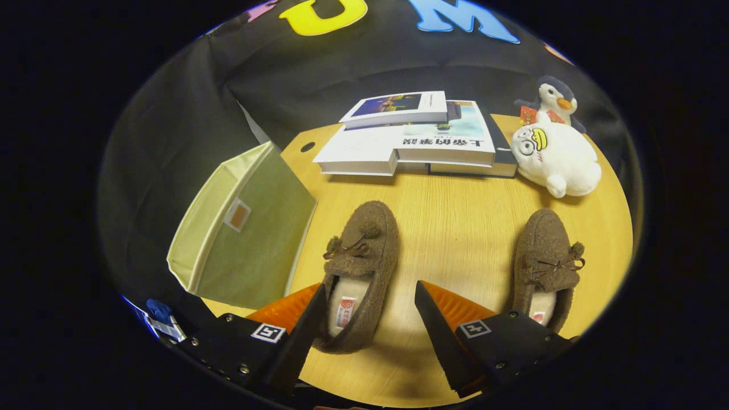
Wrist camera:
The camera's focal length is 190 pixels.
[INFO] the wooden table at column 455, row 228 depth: 10.1 in
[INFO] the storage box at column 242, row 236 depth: 8.2 in
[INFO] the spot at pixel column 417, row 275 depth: 9.2 in
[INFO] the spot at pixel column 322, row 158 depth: 13.9 in
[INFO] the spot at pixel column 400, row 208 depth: 12.2 in
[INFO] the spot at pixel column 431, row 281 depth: 8.8 in
